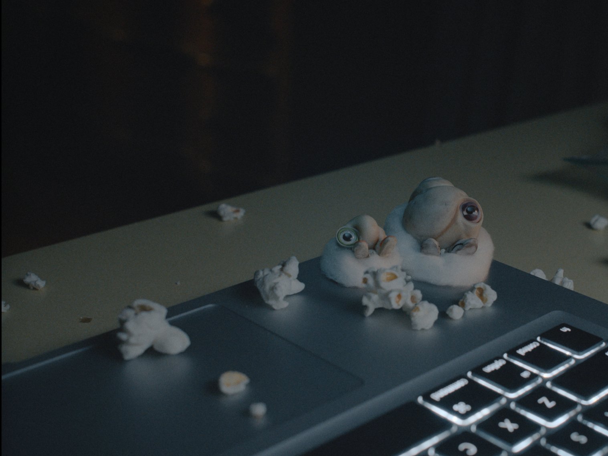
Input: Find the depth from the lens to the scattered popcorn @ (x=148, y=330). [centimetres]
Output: 36.8
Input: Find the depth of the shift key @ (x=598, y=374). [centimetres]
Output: 37.9
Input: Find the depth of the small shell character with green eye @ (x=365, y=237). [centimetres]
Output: 41.7
